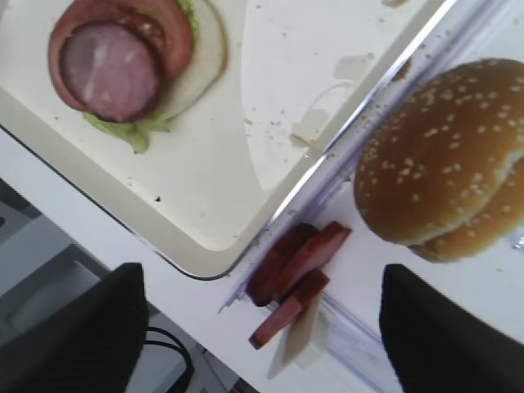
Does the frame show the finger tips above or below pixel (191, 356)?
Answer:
The finger tips appear above pixel (191, 356) in the frame.
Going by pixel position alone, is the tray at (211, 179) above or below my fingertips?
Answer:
The tray at (211, 179) appears above the fingertips in the picture.
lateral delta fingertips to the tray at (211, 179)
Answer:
About 0.04 meters to the left, I think.
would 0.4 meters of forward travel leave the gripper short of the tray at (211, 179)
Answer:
No
